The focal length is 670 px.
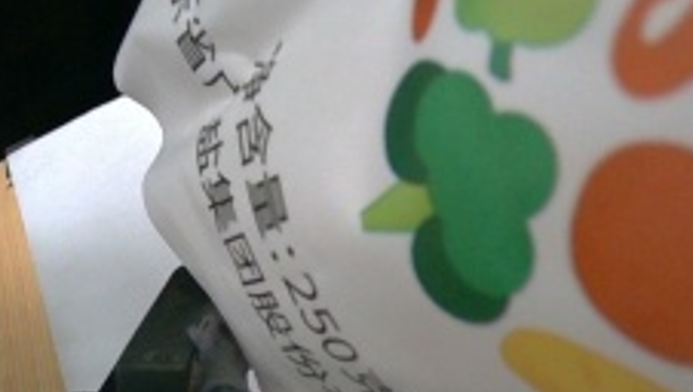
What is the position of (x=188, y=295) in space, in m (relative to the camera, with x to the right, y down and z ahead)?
(-0.021, 0.013, 0.088)

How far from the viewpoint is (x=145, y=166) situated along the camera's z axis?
32.9 cm

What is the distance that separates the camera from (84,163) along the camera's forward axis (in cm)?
35.2

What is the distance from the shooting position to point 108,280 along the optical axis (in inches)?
10.39

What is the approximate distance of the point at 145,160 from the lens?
33.3 centimetres

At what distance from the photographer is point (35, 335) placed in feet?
0.885

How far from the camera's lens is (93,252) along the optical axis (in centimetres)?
28.4

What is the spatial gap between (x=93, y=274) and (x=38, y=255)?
4.6 centimetres

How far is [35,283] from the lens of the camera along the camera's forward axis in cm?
30.1

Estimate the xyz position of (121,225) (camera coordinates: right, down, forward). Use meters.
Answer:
(-0.100, 0.013, 0.294)

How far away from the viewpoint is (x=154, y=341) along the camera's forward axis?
7.7cm

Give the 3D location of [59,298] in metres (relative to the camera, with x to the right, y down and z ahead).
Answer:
(-0.117, 0.042, 0.266)

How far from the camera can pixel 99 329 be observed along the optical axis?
0.241 metres
